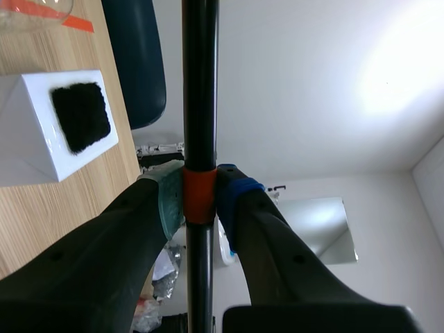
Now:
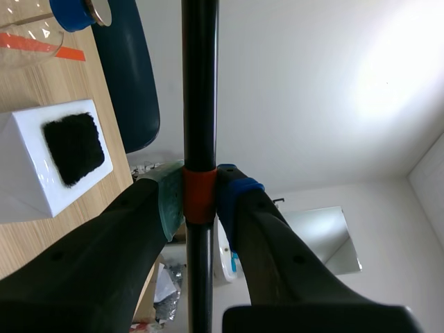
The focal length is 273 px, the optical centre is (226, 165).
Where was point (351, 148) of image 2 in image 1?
[356, 139]
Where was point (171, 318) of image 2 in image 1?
[169, 296]
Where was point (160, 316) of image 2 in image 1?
[158, 294]
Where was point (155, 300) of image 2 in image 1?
[153, 278]
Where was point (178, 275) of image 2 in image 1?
[177, 255]
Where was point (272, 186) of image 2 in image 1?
[273, 174]
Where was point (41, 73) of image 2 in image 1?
[49, 41]
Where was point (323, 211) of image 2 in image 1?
[323, 202]
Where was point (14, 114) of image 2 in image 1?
[23, 76]
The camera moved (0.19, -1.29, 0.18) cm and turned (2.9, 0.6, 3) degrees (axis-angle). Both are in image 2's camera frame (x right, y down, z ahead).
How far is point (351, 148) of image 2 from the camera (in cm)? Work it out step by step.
Match in image 1: (356, 139)
Lens distortion: small
With the camera's turn undone = (356, 139) rotated by (-2.9, -0.6, -3) degrees = (351, 146)
Parallax in y = 146 − 148 = -2 px, too small to triangulate
Depth by eye ≈ 214.9 cm
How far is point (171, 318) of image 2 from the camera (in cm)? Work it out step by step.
Match in image 1: (169, 296)
Lens distortion: small
With the camera's turn undone = (169, 296) rotated by (-2.9, -0.6, -3) degrees = (172, 317)
Parallax in x = 172 − 171 = 1 px, too small to triangulate
Depth by eye ≈ 188.0 cm
